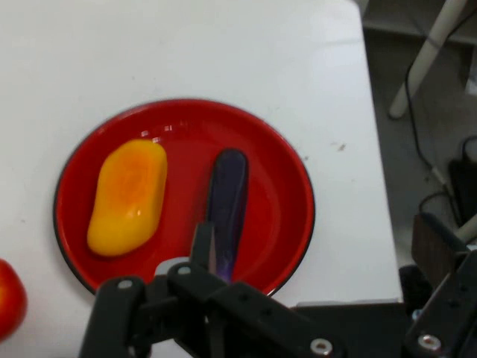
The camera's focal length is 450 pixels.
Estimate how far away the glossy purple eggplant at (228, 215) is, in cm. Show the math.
Actual size ≈ 3.7 cm
Opposite edges: (206, 212), (244, 217)
Apparent size = √((244 − 206)² + (217 − 212)²) = 38 px
Depth = focal length × actual size / apparent size = 450 × 3.7 / 38 = 43.8 cm
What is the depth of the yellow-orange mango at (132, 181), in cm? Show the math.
Actual size ≈ 11.7 cm
Opposite edges: (117, 256), (141, 139)
Apparent size = √((141 − 117)² + (256 − 139)²) = 119 px
Depth = focal length × actual size / apparent size = 450 × 11.7 / 119 = 44.2 cm
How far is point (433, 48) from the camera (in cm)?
114.0
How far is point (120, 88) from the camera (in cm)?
54.4
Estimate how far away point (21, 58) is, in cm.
55.2
